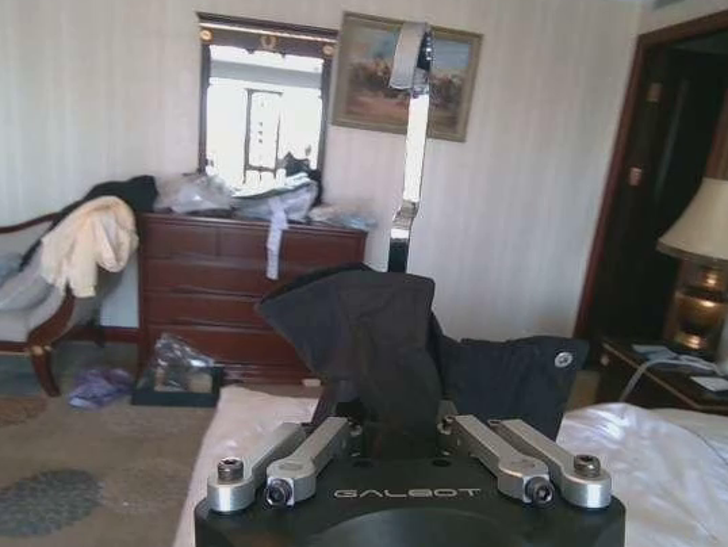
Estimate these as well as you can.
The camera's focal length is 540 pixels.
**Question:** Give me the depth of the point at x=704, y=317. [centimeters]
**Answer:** 223.3 cm

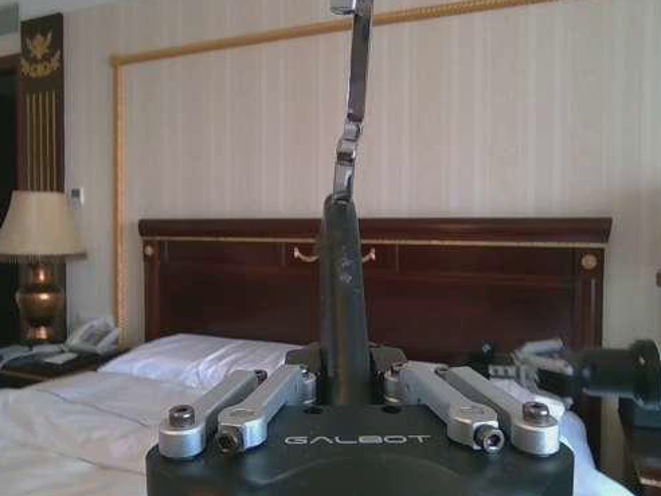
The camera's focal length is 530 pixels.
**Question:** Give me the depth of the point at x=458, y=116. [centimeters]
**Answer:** 198.6 cm

